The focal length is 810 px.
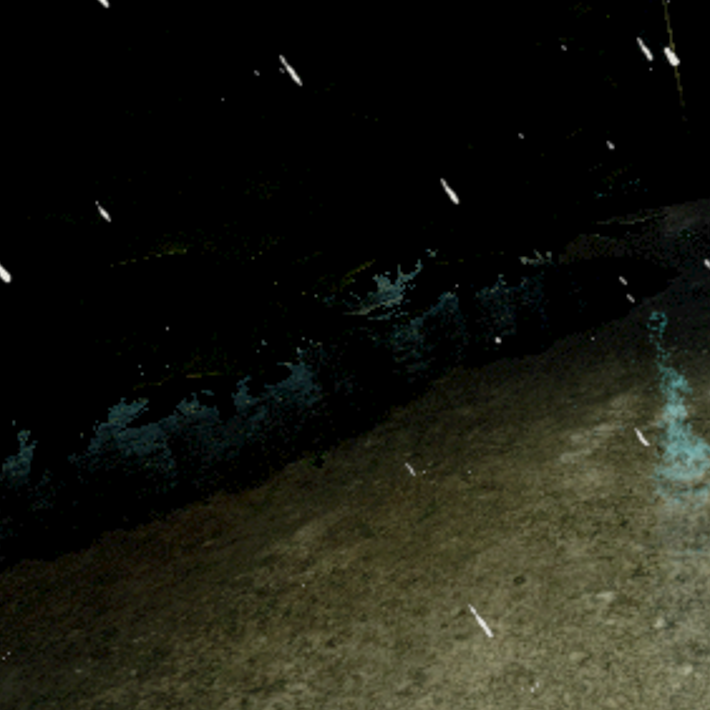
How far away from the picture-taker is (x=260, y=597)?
614 cm

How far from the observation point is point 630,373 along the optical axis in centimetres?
848

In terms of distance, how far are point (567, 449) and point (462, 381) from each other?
2.82 metres

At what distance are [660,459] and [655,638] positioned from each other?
7.46 feet

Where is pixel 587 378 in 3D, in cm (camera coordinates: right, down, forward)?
(256, 27, 869)

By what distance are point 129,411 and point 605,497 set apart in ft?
29.2

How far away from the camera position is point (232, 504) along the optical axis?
8.08 metres

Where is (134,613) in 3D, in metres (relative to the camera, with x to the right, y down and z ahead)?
(-1.73, 2.05, 6.49)

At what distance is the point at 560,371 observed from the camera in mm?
9183

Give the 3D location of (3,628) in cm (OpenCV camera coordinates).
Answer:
(-291, 228, 689)

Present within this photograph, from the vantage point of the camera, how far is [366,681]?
483 cm

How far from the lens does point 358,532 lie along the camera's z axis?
672 cm

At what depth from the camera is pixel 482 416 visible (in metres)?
8.49

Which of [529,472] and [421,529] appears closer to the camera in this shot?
[421,529]

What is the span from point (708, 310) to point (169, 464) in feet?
22.6

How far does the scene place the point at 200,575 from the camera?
22.3ft

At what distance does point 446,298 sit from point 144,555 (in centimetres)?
868

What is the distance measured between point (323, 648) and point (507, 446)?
299cm

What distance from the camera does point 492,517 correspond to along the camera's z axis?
20.7 feet
